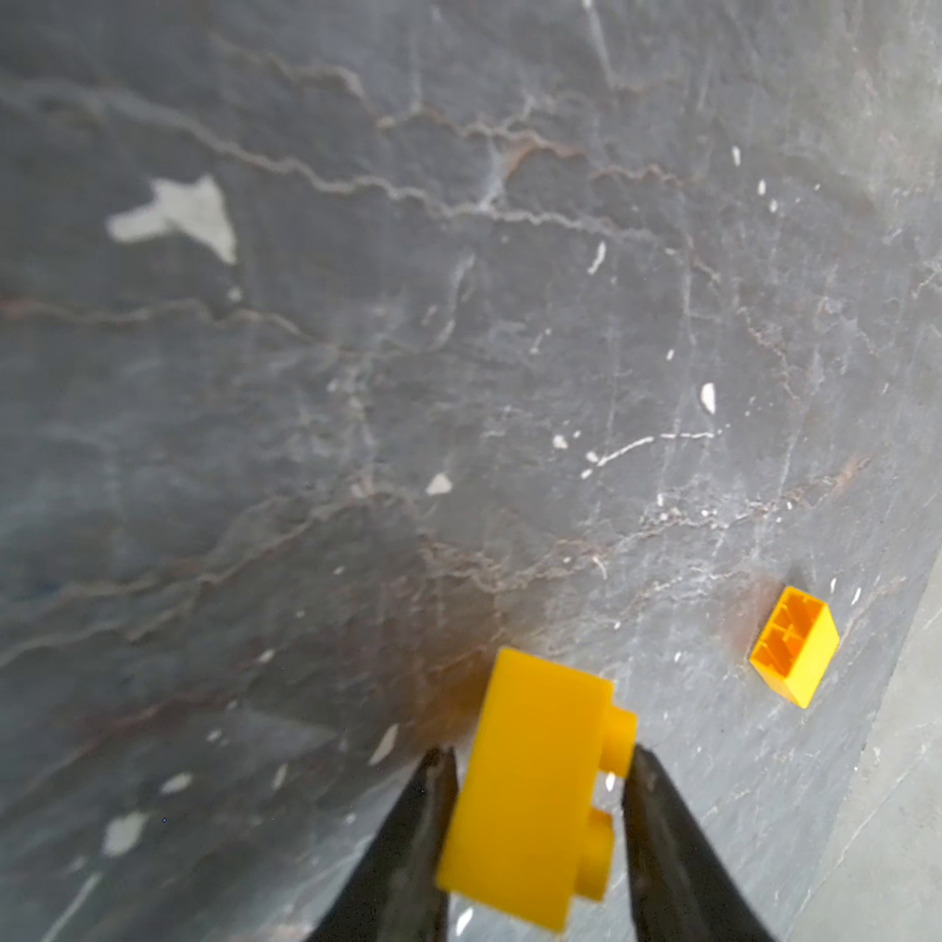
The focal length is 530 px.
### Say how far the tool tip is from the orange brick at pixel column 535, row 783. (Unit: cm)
The gap between the jaw tips and the orange brick at pixel column 535, row 783 is about 1.5 centimeters.

